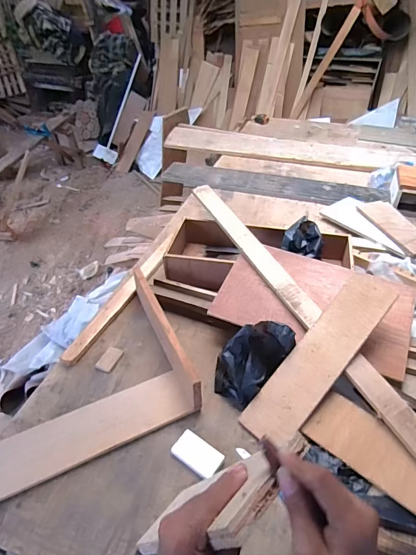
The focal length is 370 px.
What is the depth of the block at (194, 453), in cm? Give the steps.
Endpoints: (178, 439), (217, 470)
Physical size: about 10.4 cm
Size in pixels = sqrt((217 - 178)^2 + (470 - 439)^2) = 50 px
Distance = focal length * physical size / size in pixels = 370 * 10.4 / 50 = 77.0 cm
